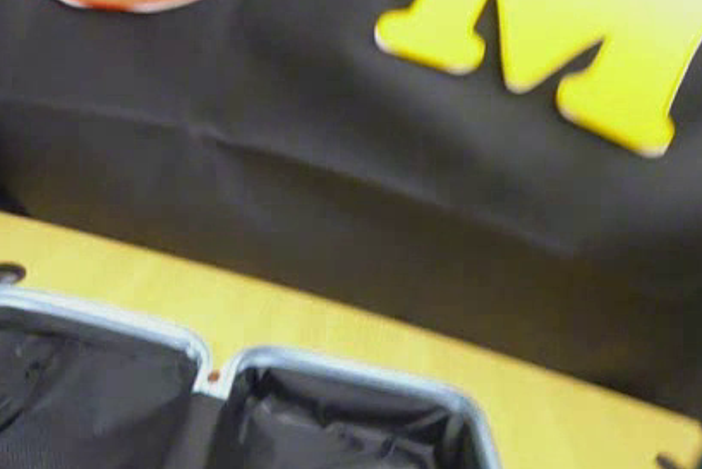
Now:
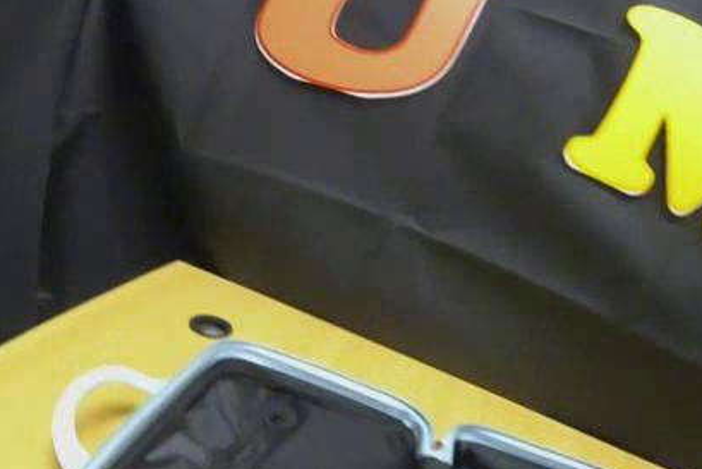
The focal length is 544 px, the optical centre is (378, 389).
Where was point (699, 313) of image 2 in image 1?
[554, 198]
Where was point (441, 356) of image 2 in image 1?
[264, 268]
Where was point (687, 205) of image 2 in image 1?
[528, 79]
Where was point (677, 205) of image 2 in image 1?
[516, 80]
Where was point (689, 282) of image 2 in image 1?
[538, 162]
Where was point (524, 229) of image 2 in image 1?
[332, 120]
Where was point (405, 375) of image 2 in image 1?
[222, 294]
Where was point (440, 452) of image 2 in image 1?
[215, 386]
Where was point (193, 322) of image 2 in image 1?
out of view
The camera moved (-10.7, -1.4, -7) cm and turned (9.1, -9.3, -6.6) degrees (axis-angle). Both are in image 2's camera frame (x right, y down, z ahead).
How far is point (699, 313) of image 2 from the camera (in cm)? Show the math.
Same point in image 1: (554, 198)
Lens distortion: too large to triangulate
Depth by eye ≈ 61.0 cm
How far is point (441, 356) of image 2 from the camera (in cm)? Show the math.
Same point in image 1: (264, 268)
Lens distortion: too large to triangulate
Depth by eye ≈ 73.0 cm
